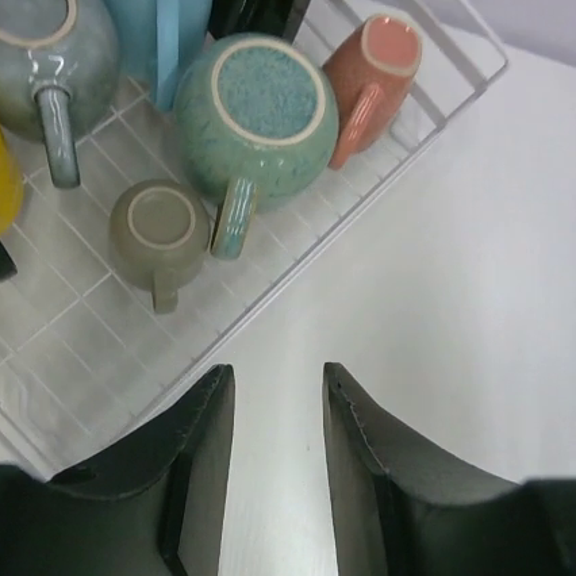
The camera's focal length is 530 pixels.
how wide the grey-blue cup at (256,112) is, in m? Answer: For the grey-blue cup at (256,112), the width is 0.104 metres.
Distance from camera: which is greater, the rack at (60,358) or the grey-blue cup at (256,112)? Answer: Ranking the rack at (60,358) and the grey-blue cup at (256,112) by depth, the farther comes out as the rack.
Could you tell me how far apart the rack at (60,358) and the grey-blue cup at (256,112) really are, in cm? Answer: The rack at (60,358) and the grey-blue cup at (256,112) are 21.7 centimetres apart.
